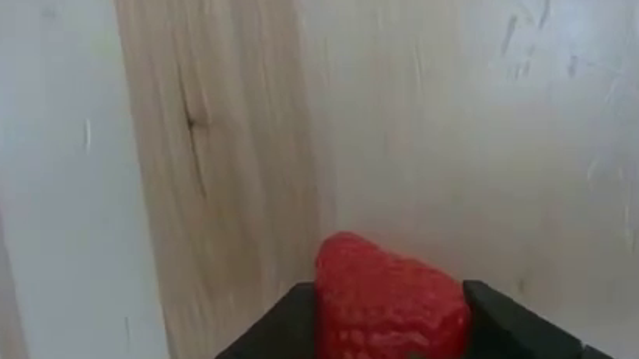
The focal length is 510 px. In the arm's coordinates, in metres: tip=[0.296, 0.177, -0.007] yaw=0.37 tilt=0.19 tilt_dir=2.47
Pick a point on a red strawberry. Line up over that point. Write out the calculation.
Red strawberry: at (386, 322)
Where the gripper would land: (390, 300)
Error right in the picture ≈ 0.000 m
Error up in the picture ≈ 0.004 m
Picture right, in the arm's axes = (cos(yaw), sin(yaw)) = (cos(0.37), sin(0.37)) = (0.932, 0.362)
Picture up, in the arm's axes = (-sin(yaw), cos(yaw)) = (-0.362, 0.932)
Move = error right × picture right + error up × picture up = 0.000 × (0.932, 0.362) + 0.004 × (-0.362, 0.932) = (-0.001, 0.004) m
Target = tip + move = (0.296, 0.177) + (-0.001, 0.004) = (0.295, 0.181) m
Length of the move = √((-0.001)² + 0.004²) = 0.004 m
Lined up to begin with (within 0.02 m)? 0.004 < 0.02, so yes
